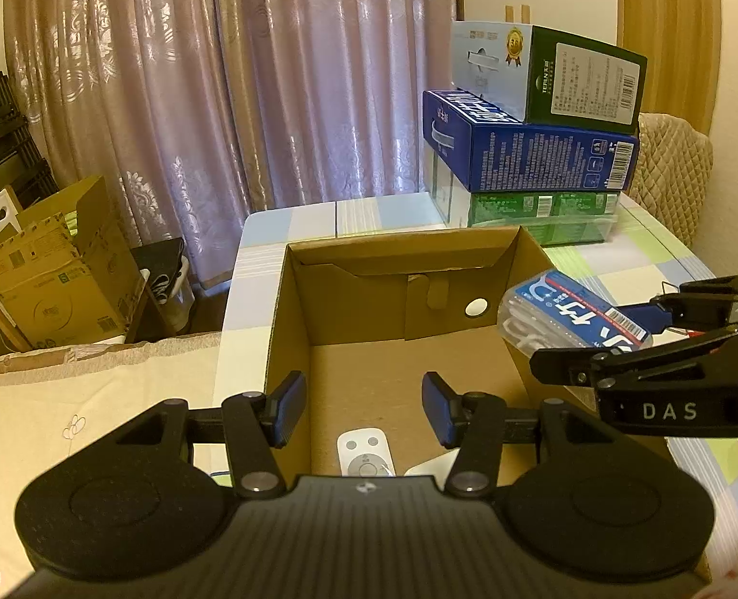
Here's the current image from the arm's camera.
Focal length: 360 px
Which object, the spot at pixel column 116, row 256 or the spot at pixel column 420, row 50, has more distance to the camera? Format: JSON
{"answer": "spot at pixel column 420, row 50"}
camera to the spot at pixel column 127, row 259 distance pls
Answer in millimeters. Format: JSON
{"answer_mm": 922}
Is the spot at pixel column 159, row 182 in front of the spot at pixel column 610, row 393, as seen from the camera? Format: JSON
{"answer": false}
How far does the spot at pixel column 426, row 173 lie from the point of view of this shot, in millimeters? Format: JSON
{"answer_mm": 603}
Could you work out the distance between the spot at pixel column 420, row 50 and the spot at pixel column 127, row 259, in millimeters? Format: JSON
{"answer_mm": 1278}
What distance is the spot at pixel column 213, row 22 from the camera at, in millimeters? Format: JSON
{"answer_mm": 892}
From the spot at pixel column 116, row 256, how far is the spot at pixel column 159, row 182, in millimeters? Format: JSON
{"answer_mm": 573}
